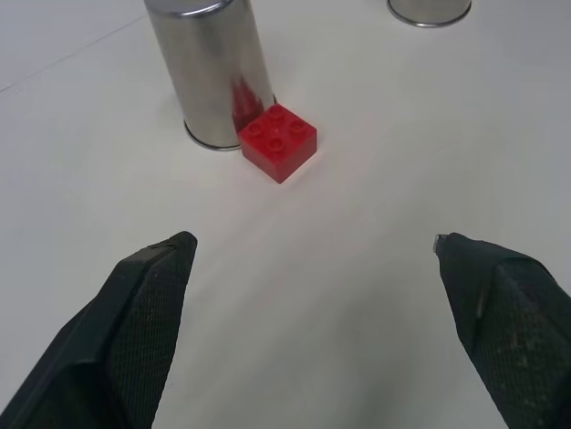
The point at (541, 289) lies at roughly 6 centimetres from the camera.
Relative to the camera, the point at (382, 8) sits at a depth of 27 centimetres.
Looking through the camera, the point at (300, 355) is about 15 centimetres away.
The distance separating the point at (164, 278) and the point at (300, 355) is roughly 9 centimetres.
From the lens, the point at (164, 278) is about 8 centimetres away.
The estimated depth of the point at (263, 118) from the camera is 20 centimetres.
